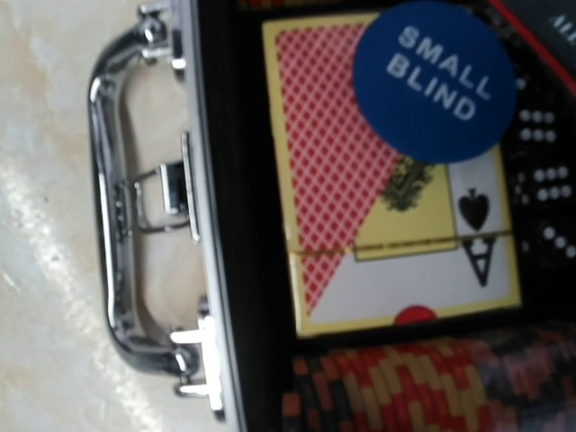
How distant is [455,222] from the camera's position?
0.122m

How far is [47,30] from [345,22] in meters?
0.111

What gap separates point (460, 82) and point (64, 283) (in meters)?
0.141

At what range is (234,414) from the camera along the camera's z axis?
0.110m

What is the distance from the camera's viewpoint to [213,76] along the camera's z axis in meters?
0.119

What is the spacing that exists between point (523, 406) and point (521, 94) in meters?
0.090

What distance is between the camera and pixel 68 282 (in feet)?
0.483

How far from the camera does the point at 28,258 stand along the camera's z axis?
14.8 centimetres

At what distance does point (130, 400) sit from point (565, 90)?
0.166 metres

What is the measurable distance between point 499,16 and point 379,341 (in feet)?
0.327

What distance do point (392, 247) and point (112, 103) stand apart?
0.100 metres

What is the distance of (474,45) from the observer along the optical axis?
12.2 cm

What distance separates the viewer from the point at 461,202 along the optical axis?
0.122 m

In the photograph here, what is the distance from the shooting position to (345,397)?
0.344 feet

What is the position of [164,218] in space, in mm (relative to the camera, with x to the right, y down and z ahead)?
(-39, 1, 148)

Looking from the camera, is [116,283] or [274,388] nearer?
[274,388]

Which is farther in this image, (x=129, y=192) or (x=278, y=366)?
(x=129, y=192)

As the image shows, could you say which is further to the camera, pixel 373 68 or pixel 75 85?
pixel 75 85

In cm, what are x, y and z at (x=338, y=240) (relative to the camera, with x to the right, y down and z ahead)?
(1.5, 0.7, 12.2)

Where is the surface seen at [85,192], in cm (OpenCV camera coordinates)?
(-6.7, -0.8, 14.9)

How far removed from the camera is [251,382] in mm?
111
